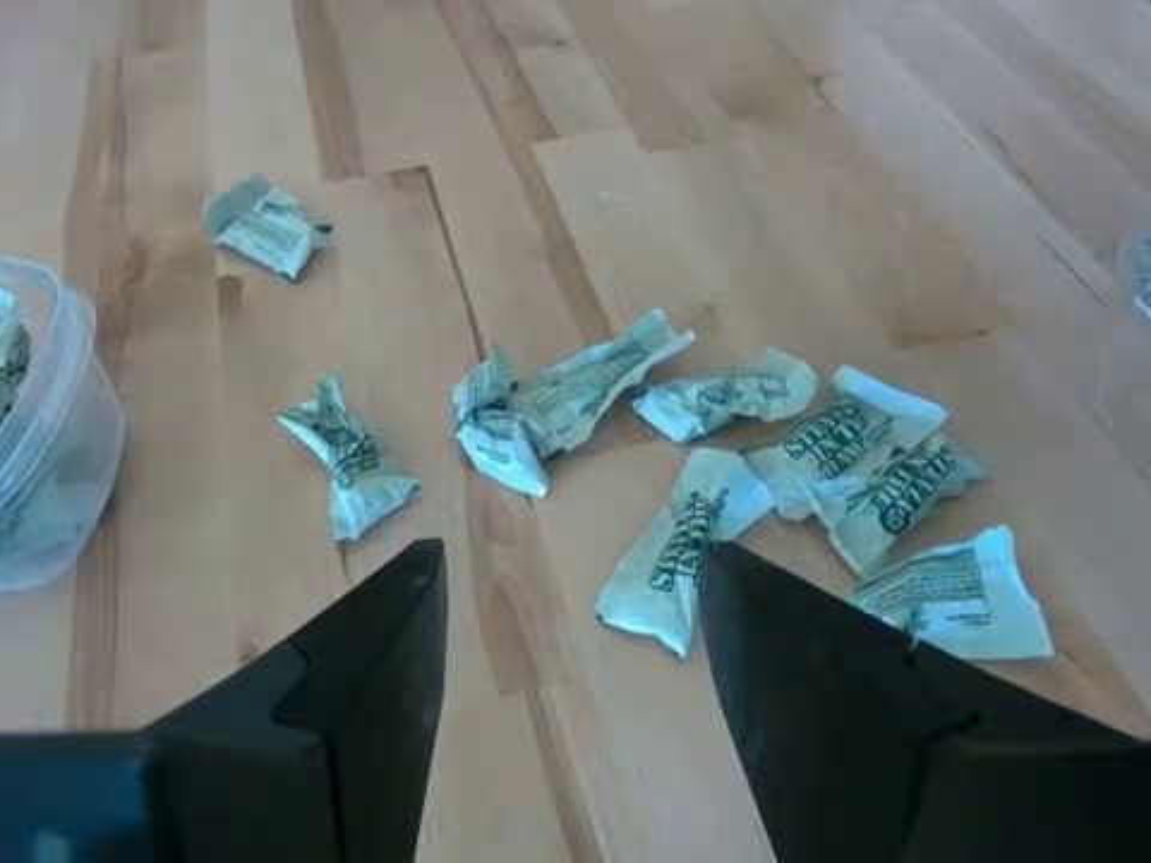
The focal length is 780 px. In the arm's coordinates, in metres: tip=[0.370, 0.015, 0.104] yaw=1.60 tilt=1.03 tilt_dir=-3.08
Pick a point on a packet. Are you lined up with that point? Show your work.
Packet: pixel (720, 499)
Where the gripper would land if it went straight down: (578, 775)
Offset right in the image ≈ 0.043 m
Offset up in the image ≈ 0.069 m
Image right, in the arm's axes = (cos(yaw), sin(yaw)) = (cos(1.60), sin(1.60)) = (-0.029, 1.000)
Image up, in the arm's axes = (-sin(yaw), cos(yaw)) = (-1.000, -0.029)
Move = offset right × image right + offset up × image up = 0.043 × (-0.029, 1.000) + 0.069 × (-1.000, -0.029) = (-0.070, 0.041) m
New position = tip + move = (0.370, 0.015) + (-0.070, 0.041) = (0.300, 0.056) m
Distance to move = √((-0.070)² + 0.041²) = 0.081 m
Lined up (within 0.02 m)? 0.081 ≥ 0.02, so no
